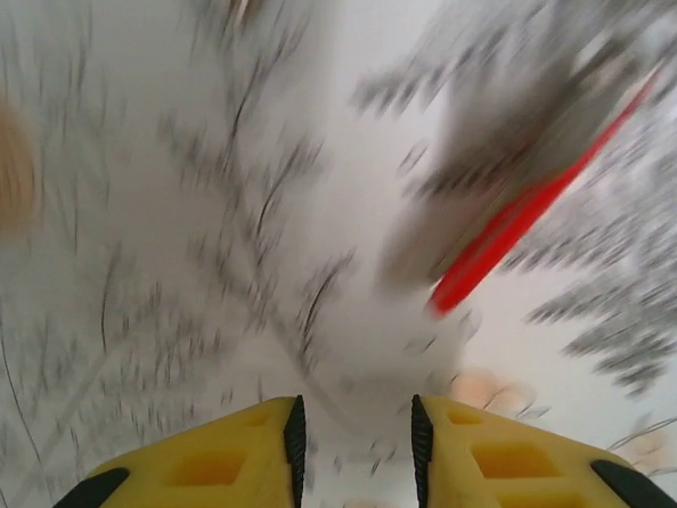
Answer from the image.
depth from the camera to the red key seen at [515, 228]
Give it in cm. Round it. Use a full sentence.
Looking through the camera, the red key seen at [515, 228] is about 8cm away.
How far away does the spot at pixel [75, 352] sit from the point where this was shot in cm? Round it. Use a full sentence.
The distance from the camera to the spot at pixel [75, 352] is 12cm.
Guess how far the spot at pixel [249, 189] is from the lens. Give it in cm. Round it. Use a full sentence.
The spot at pixel [249, 189] lies at roughly 9cm from the camera.
